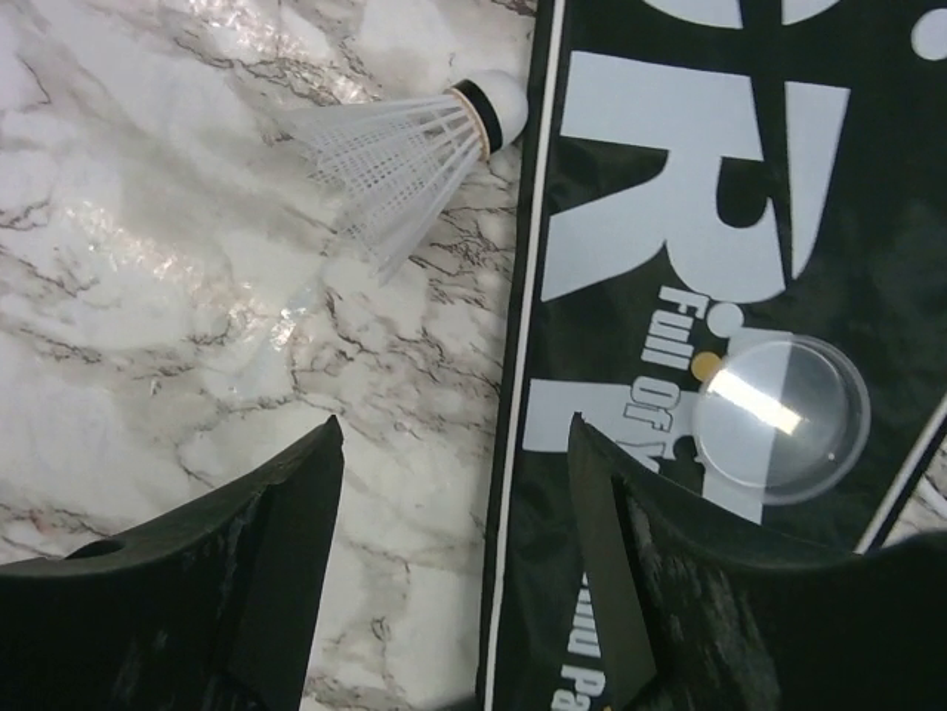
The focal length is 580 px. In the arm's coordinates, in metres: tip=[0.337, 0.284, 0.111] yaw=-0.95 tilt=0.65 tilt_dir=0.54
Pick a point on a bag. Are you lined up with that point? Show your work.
Bag: at (734, 162)
Going straight down, the gripper lands at: (449, 358)
Error right in the image ≈ 0.105 m
Error up in the image ≈ 0.073 m
Image right, in the arm's axes = (cos(yaw), sin(yaw)) = (cos(-0.95), sin(-0.95)) = (0.582, -0.813)
Image up, in the arm's axes = (-sin(yaw), cos(yaw)) = (0.813, 0.582)
Move = error right · image right + error up · image up = 0.105 · (0.582, -0.813) + 0.073 · (0.813, 0.582) = (0.120, -0.043) m
New position = tip + move = (0.337, 0.284) + (0.120, -0.043) = (0.457, 0.241) m
Length of the move = √(0.120² + (-0.043)²) = 0.127 m
Lined up (within 0.02 m)? 0.127 ≥ 0.02, so no
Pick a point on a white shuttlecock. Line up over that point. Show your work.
White shuttlecock: at (441, 139)
Going straight down, the gripper lands at: (449, 358)
Error right in the image ≈ 0.000 m
Error up in the image ≈ 0.082 m
Image right, in the arm's axes = (cos(yaw), sin(yaw)) = (cos(-0.95), sin(-0.95)) = (0.582, -0.813)
Image up, in the arm's axes = (-sin(yaw), cos(yaw)) = (0.813, 0.582)
Move = error right · image right + error up · image up = 0.000 · (0.582, -0.813) + 0.082 · (0.813, 0.582) = (0.067, 0.048) m
New position = tip + move = (0.337, 0.284) + (0.067, 0.048) = (0.404, 0.332) m
Length of the move = √(0.067² + 0.048²) = 0.082 m
Already lined up (within 0.02 m)? 0.082 ≥ 0.02, so no
